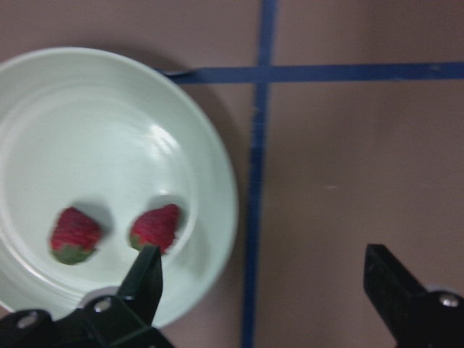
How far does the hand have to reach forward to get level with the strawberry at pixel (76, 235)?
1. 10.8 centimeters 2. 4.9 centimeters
2
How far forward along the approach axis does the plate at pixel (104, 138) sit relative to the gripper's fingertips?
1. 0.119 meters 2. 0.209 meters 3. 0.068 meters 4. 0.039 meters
3
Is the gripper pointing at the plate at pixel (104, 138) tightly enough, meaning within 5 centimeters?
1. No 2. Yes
1
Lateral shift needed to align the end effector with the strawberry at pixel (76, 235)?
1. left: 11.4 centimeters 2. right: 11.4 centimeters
1
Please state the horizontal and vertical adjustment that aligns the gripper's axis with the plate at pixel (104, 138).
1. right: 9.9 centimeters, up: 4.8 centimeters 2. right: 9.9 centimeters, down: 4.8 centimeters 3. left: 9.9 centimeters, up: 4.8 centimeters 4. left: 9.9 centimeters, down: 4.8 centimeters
3
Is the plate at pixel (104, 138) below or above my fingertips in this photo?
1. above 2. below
1
